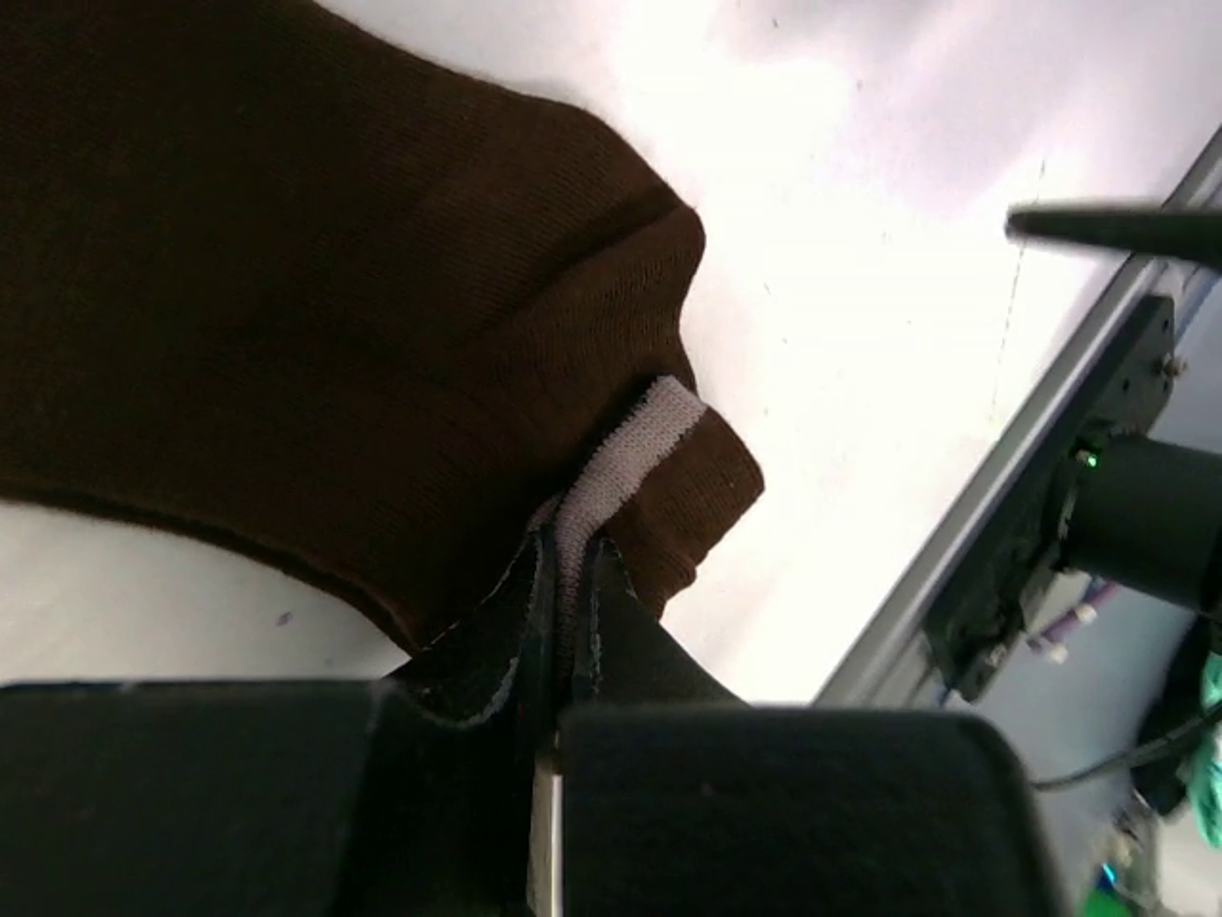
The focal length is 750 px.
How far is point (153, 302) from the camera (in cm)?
10.5
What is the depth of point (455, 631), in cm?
9.5
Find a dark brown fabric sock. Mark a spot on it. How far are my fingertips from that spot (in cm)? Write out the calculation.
Where the fingertips would meet: pixel (578, 552), depth ≈ 14.9 cm
Dark brown fabric sock: pixel (337, 291), depth ≈ 12.0 cm
Forward = object depth - fingertip depth = 12.0 - 14.9 = -2.9 cm
Right of the fingertips ≈ -3.8 cm
Down from the fingertips ≈ -4.5 cm
Total distance = sqrt(forward^2 + right^2 + down^2) = sqrt((-2.9)^2 + (-3.8)^2 + (-4.5)^2) = 6.6 cm
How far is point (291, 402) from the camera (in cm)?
12.1
